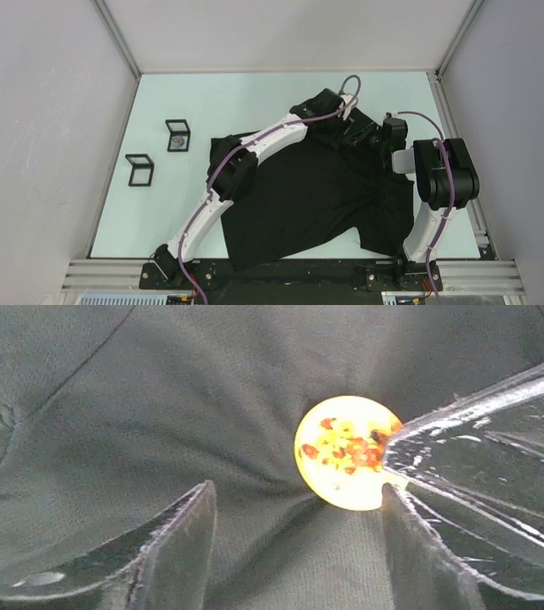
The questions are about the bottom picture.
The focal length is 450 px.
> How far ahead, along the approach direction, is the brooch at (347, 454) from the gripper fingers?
Along the tool axis, the brooch at (347, 454) sits beyond the tool tip by 2.2 cm.
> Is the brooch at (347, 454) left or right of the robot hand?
To reach the brooch at (347, 454), the hand has to go right.
